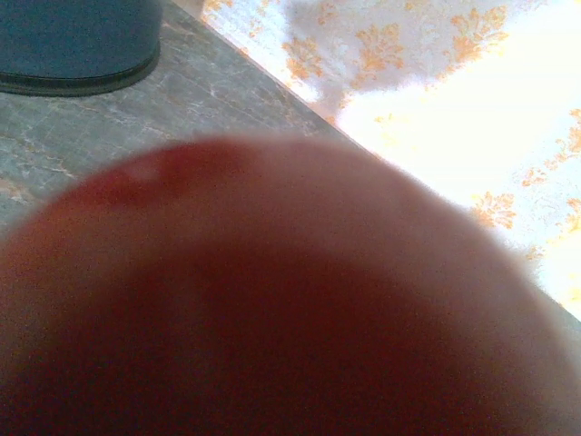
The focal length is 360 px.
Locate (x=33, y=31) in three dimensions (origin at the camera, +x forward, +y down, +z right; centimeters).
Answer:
(23.0, -12.0, -17.1)

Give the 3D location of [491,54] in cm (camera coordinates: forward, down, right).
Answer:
(33.9, -15.4, 19.0)

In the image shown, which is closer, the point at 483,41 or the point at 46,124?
the point at 46,124

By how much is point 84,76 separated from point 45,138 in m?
0.062

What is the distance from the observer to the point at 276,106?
40.3cm

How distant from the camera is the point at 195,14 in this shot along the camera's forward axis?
1.478ft

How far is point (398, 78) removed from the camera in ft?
1.268

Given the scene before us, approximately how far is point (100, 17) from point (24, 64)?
6.1 centimetres

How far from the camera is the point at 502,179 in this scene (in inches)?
15.28

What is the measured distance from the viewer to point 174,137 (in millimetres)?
300

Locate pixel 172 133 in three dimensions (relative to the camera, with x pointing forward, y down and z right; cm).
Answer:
(30.2, -7.0, -10.4)

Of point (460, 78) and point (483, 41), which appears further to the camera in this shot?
point (460, 78)

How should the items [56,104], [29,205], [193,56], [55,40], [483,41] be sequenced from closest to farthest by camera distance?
[29,205]
[55,40]
[56,104]
[483,41]
[193,56]

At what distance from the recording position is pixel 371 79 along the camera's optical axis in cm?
40.0

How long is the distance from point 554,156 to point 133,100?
1.335ft

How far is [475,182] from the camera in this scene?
40.3cm

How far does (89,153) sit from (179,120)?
0.087 m

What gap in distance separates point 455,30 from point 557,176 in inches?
7.19

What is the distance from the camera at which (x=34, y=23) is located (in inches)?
8.93

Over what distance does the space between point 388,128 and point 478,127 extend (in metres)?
0.097

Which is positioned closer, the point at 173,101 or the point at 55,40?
the point at 55,40

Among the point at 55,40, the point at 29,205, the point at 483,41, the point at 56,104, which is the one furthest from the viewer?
the point at 483,41

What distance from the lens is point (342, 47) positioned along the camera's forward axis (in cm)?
39.7
